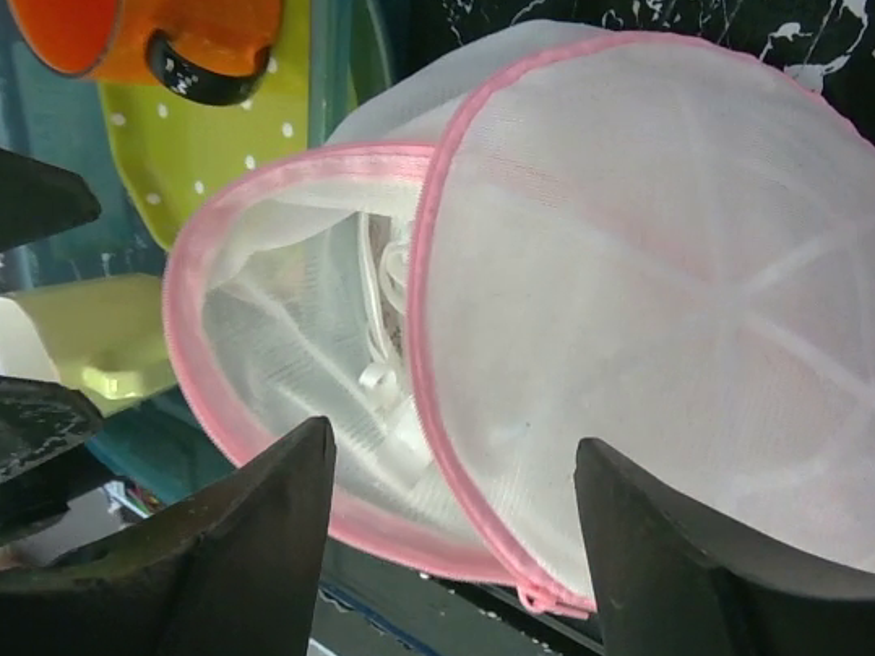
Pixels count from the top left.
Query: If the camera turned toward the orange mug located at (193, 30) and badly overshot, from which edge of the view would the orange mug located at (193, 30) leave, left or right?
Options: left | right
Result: right
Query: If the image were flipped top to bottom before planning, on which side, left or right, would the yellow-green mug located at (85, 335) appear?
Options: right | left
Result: left
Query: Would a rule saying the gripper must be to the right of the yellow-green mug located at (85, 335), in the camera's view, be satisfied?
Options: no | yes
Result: yes
